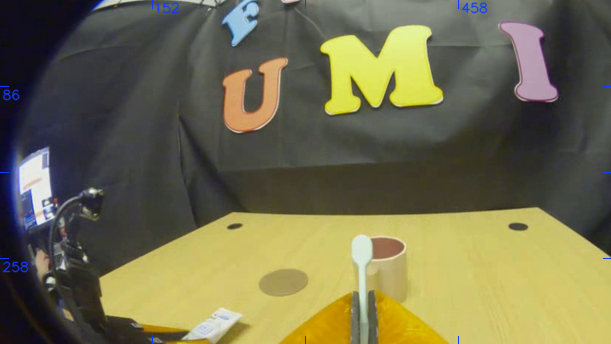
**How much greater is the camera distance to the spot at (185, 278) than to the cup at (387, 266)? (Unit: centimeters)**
20.2

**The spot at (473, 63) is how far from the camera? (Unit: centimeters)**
48.1

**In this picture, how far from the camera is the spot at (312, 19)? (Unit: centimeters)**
73.0

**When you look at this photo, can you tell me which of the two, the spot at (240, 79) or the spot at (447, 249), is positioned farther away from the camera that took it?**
spot at (240, 79)

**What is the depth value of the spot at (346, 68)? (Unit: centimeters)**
67.9

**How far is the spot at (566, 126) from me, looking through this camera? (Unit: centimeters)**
34.9

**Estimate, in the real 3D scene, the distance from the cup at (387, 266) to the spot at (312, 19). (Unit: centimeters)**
92.4

